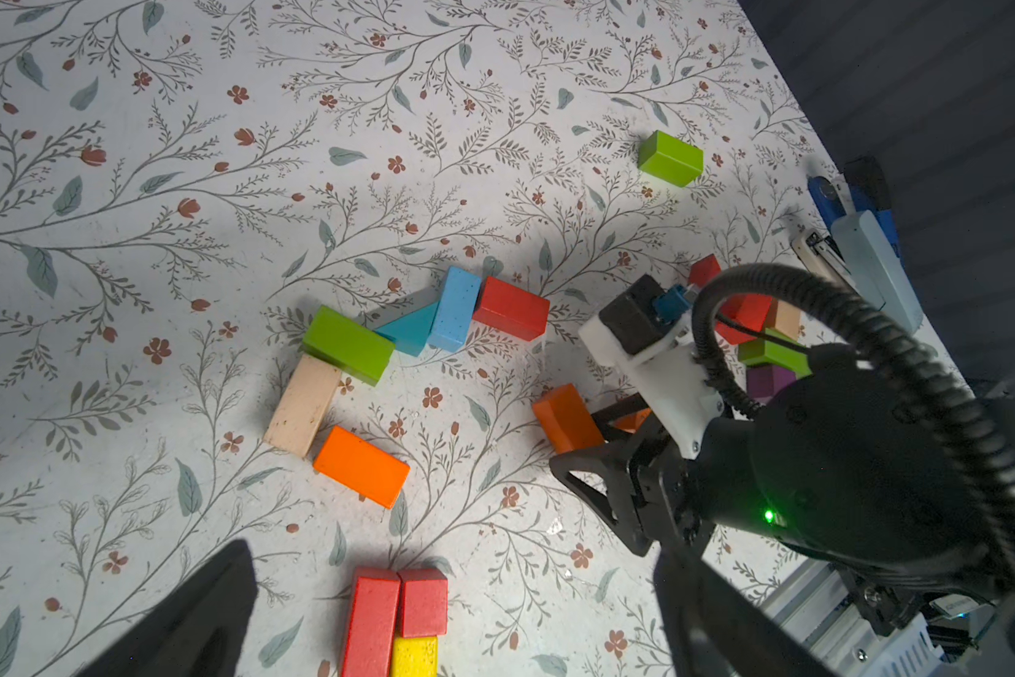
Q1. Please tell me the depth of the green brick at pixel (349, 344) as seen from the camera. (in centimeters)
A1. Roughly 29 cm

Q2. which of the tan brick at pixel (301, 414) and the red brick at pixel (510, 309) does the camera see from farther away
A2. The red brick

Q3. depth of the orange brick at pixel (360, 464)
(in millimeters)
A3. Roughly 273 mm

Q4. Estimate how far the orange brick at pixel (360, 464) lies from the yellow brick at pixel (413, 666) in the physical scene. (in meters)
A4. Roughly 0.12 m

